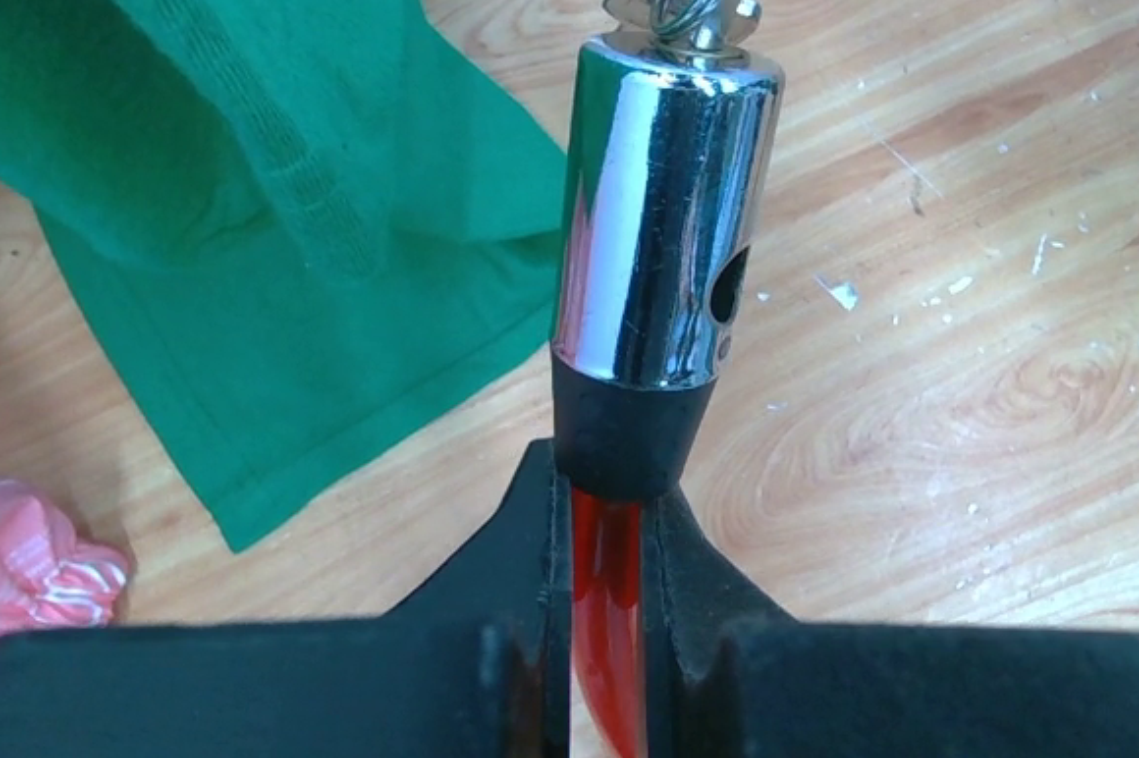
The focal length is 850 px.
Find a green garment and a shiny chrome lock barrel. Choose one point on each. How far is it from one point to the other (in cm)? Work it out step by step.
Green garment: at (175, 55), depth ≈ 7.3 cm
Shiny chrome lock barrel: at (672, 89), depth ≈ 9.7 cm
Offset across the image ≈ 4.5 cm
Depth offset = 9.7 - 7.3 = 2.4 cm
Total distance = √(offset across the image² + depth offset²) = √(4.5² + 2.4²) = 5.1 cm
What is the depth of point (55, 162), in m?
0.131
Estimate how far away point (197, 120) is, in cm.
15.3
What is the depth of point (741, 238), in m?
0.108
